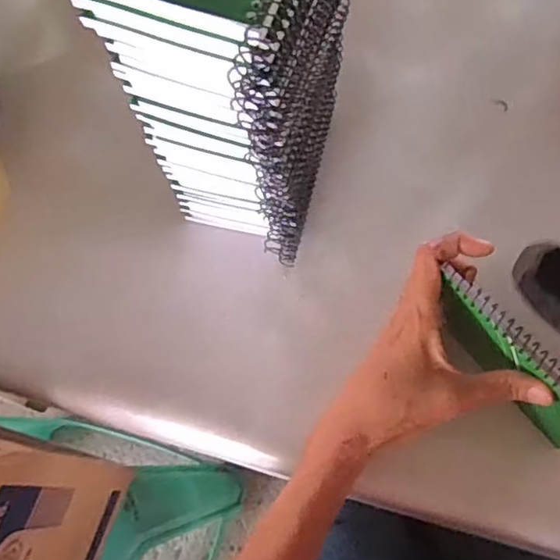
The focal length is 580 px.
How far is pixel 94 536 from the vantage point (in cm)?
55.9

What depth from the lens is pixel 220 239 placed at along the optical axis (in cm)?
45.8

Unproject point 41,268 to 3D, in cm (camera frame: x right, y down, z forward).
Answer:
(-17.3, -1.0, 44.4)

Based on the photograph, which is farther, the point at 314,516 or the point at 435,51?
the point at 435,51

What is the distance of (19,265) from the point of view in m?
0.441

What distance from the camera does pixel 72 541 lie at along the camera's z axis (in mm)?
515

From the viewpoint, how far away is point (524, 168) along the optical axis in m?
0.462

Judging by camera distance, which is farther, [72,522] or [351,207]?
[72,522]

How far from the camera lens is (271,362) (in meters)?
0.419

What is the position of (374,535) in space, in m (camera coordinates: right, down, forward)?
(0.086, 0.227, 0.522)

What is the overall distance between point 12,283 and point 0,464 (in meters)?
0.131

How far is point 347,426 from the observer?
0.348 m

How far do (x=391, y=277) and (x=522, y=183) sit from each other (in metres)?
0.140

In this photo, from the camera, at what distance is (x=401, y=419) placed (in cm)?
34.1

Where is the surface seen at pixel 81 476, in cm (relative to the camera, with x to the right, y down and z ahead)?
(-16.0, 16.0, 49.8)

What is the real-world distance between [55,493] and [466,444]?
0.305 m

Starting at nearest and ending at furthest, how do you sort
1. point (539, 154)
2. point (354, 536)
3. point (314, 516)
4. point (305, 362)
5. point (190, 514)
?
1. point (314, 516)
2. point (305, 362)
3. point (539, 154)
4. point (354, 536)
5. point (190, 514)

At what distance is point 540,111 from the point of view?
473 mm

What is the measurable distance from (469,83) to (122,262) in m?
0.324

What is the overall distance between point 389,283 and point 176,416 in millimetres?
179

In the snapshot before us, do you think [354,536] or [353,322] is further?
[354,536]

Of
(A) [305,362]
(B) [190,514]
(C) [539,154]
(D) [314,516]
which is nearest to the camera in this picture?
(D) [314,516]

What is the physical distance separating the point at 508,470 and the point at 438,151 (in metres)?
0.248
